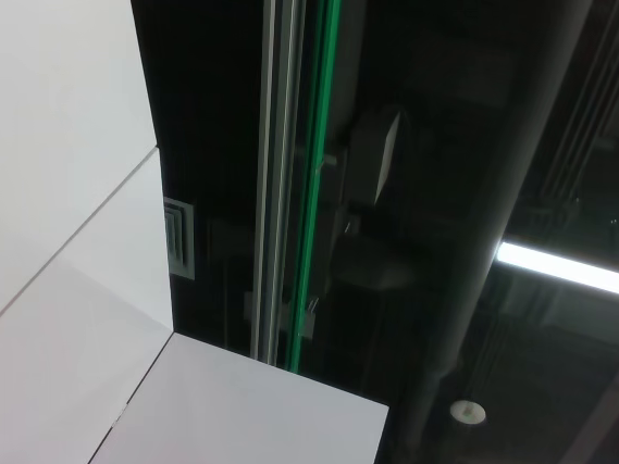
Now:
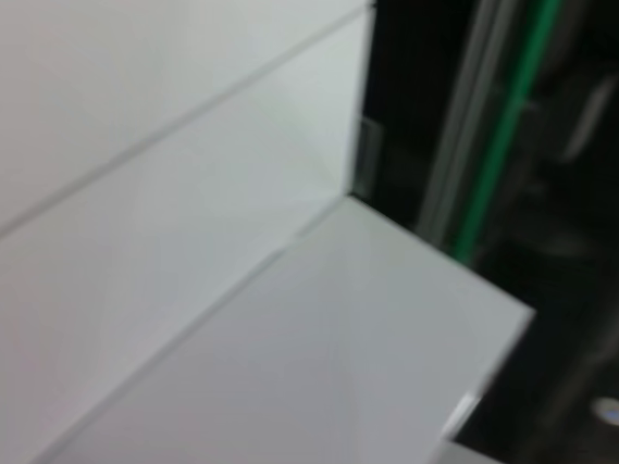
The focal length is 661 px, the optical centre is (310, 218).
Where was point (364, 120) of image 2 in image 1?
[173, 202]
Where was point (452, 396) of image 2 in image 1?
out of view
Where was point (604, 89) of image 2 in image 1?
[393, 130]
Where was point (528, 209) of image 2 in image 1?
[350, 252]
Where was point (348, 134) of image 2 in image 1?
[160, 276]
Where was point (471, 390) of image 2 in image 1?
out of view
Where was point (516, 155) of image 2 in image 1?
[327, 207]
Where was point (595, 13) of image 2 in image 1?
[363, 66]
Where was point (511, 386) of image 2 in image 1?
hidden
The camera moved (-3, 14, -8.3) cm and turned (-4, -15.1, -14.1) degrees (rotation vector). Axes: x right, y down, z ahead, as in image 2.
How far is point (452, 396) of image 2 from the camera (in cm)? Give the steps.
Same point in image 1: out of view, so can't triangulate
Depth by eye ≈ 101.6 cm
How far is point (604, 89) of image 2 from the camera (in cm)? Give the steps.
Same point in image 1: (393, 130)
Lens distortion: small
With the camera's turn undone = (393, 130) rotated by (4, 15.1, 14.1) degrees = (608, 122)
Disparity in y = 122 - 89 = 33 px
Pixels from centre = 122 - 218 = -96 px
Depth = (focal length × move down - pixels from centre × move ahead) / disparity = (661 × 14 - (-96) × (-8.3)) / 33 = (9254 - 796.8) / 33 = 8457.2 / 33 = 256.3 cm
